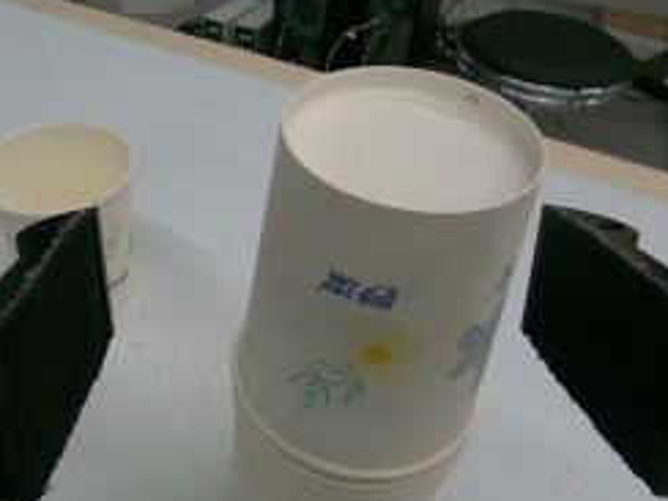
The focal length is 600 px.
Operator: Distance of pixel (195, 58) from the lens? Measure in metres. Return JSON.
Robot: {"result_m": 0.534}
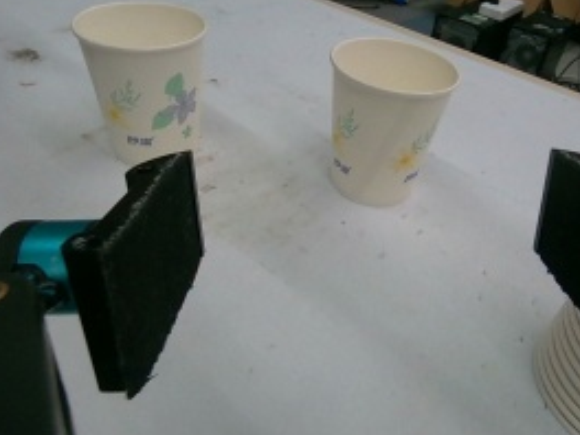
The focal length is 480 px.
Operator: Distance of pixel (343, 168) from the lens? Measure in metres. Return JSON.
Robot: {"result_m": 0.279}
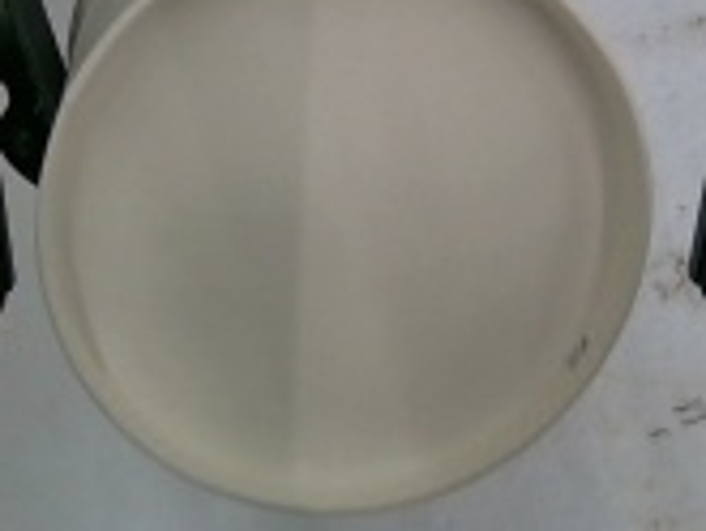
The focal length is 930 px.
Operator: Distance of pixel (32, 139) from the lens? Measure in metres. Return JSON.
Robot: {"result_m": 0.126}
